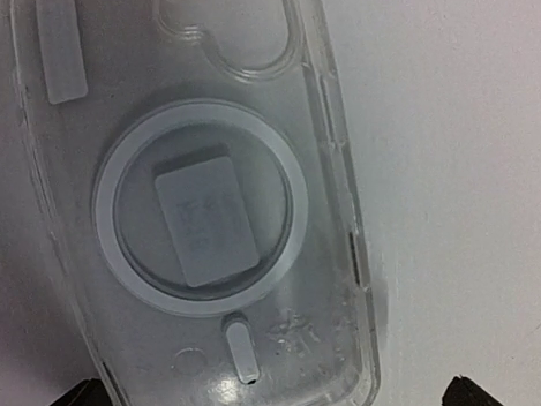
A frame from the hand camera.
Q: Find the depth of the phone case at pixel <195, 213>. I need it in cm.
A: 9.7
Q: Tell me the distance from the camera to pixel <540, 331>. I need it in cm.
A: 15.3
Q: Which sits further from the lens, pixel <416, 310> or pixel <239, 130>?
A: pixel <416, 310>
